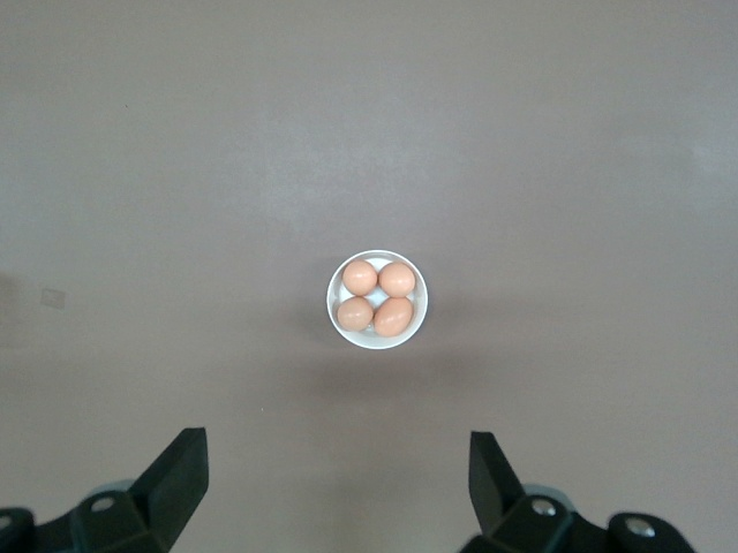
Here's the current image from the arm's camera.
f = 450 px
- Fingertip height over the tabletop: 41.7 cm
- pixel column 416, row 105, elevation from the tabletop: 0.0 cm
